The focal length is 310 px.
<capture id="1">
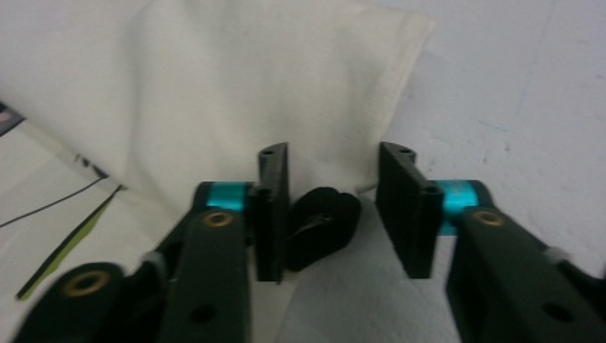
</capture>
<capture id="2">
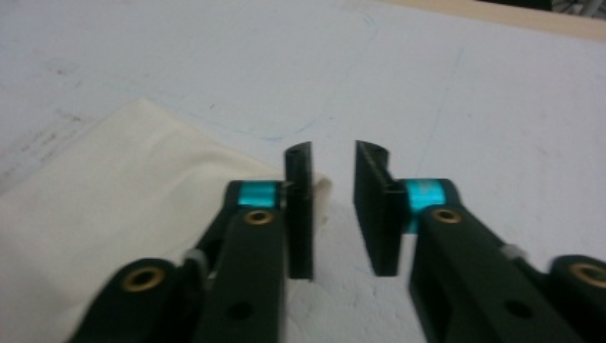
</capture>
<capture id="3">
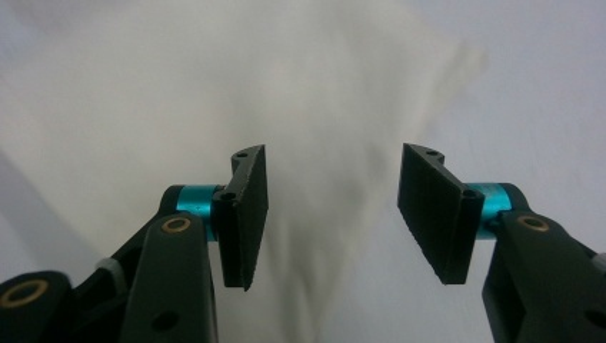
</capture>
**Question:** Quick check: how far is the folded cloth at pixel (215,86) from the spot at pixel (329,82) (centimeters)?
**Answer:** 6.7 cm

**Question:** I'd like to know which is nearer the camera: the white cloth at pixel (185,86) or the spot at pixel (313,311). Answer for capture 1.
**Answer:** The spot at pixel (313,311)

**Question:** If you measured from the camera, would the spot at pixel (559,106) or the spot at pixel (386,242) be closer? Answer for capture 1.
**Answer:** The spot at pixel (386,242)

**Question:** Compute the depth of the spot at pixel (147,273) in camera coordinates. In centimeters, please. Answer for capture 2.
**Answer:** 6.1 cm

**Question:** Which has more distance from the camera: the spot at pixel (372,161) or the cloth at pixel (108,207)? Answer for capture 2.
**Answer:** The cloth at pixel (108,207)

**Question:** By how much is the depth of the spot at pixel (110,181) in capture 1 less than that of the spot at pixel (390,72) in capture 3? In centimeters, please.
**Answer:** 8.4 cm

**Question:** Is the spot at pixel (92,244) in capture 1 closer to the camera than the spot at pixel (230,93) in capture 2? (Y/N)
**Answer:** Y

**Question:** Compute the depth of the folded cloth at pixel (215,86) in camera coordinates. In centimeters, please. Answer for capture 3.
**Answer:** 17.4 cm

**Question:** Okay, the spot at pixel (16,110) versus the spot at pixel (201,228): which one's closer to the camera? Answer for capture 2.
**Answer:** The spot at pixel (201,228)

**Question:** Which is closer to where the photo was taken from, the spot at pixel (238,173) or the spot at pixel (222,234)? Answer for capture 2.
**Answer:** The spot at pixel (222,234)

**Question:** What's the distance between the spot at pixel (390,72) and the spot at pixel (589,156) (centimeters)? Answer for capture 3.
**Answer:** 13.0 cm

